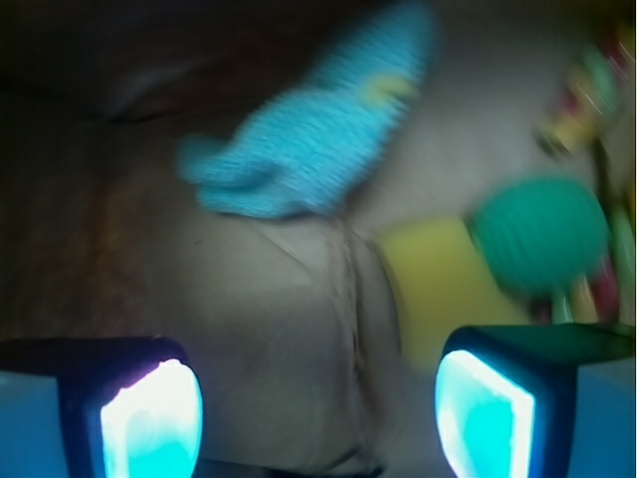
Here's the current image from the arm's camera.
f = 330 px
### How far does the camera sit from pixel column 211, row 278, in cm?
15.0 cm

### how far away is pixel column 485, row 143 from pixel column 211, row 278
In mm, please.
129 mm

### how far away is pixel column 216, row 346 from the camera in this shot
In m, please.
0.147 m

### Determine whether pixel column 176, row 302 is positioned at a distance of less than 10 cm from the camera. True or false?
false

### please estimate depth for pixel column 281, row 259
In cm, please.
14.4 cm

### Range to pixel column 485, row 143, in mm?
128 mm

